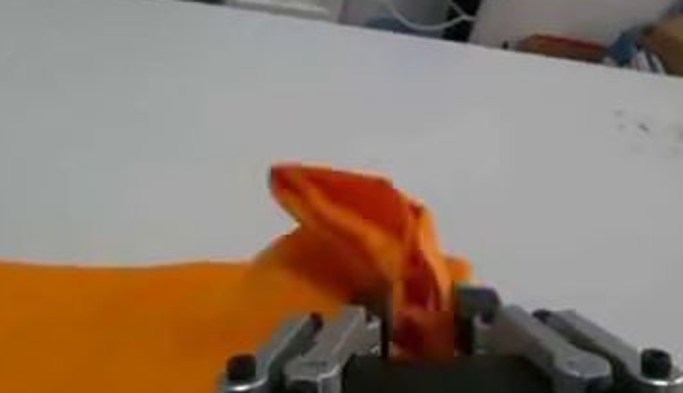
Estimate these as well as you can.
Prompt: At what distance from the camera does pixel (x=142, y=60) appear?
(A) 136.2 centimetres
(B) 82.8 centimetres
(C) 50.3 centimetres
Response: C

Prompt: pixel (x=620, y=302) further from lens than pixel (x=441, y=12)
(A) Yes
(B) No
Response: B

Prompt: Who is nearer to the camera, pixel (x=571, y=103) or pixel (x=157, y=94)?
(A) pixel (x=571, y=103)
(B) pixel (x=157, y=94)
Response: B

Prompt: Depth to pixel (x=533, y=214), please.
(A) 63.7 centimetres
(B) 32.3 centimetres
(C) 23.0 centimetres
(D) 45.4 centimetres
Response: D

